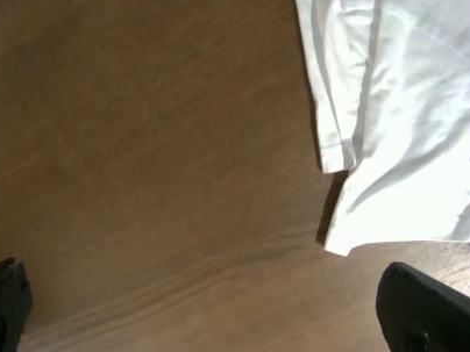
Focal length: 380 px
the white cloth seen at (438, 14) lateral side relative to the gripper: Right
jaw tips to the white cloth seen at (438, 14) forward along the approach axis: 23 centimeters
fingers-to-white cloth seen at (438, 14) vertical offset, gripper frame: 4 centimeters up
